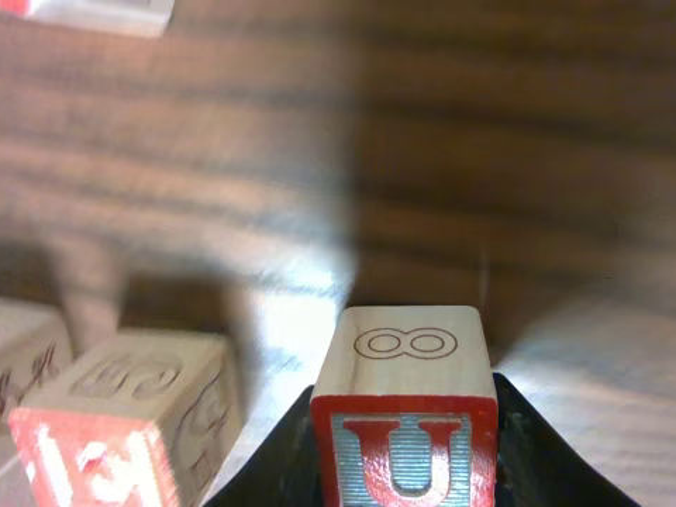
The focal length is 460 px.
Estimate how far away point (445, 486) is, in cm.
7.9
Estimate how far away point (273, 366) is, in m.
0.111
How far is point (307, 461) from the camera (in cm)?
7.2
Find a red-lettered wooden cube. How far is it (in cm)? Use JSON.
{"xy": [404, 395], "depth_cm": 7.5}
